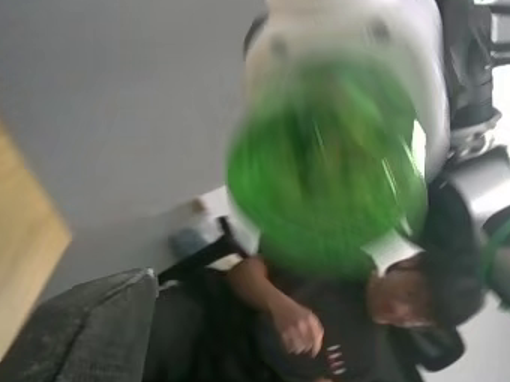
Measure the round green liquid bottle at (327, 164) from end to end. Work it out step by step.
Physical size ≈ 5.4 cm
Opposite edges: (327, 56), (327, 273)
Size in the image = 273 - 56 = 217 px
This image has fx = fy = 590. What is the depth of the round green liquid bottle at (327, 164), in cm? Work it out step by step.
Distance = focal length · physical size / size in the image = 590 · 5.4 / 217 = 14.7 cm
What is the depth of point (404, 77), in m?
0.151
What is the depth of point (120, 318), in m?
0.086
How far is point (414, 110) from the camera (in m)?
0.143
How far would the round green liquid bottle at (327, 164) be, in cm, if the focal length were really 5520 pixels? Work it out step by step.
Distance = focal length · physical size / size in the image = 5520 · 5.4 / 217 = 137.4 cm
